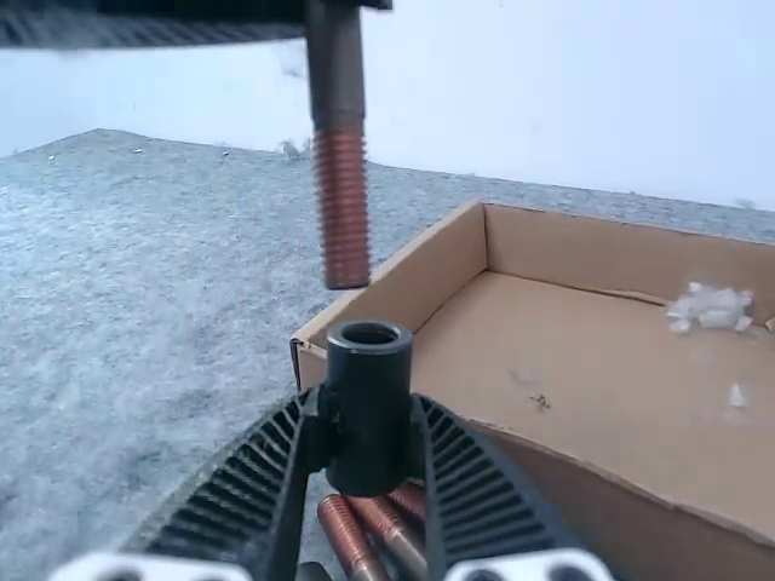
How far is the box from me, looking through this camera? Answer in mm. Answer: Approximately 229 mm
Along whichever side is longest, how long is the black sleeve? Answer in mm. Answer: Approximately 38 mm
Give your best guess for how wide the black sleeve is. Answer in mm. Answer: Approximately 19 mm
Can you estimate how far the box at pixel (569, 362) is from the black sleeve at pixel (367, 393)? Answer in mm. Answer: Approximately 140 mm
